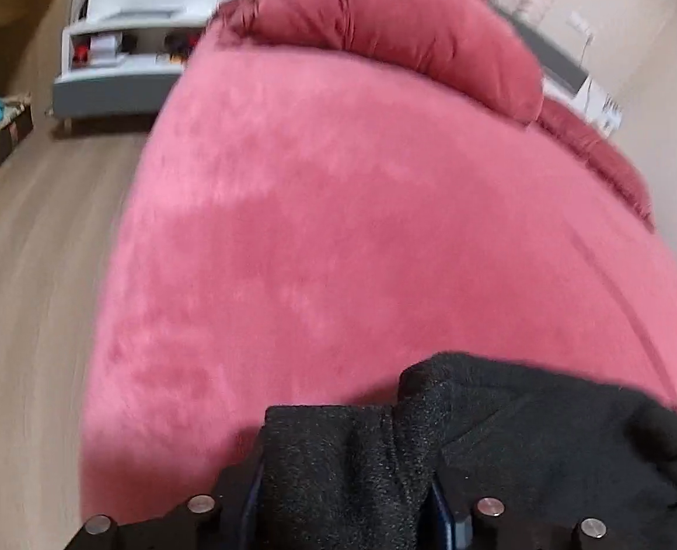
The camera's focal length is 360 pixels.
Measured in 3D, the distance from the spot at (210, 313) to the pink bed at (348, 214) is 13 centimeters.
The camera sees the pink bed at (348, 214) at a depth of 27 centimeters.
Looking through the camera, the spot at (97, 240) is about 74 centimeters away.
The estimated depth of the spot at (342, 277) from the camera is 22 centimeters.
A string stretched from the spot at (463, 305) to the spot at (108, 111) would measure 129 centimeters.
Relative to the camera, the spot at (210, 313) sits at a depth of 18 centimeters.
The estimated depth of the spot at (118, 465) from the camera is 12 centimeters.
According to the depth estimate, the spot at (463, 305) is 24 centimeters from the camera.
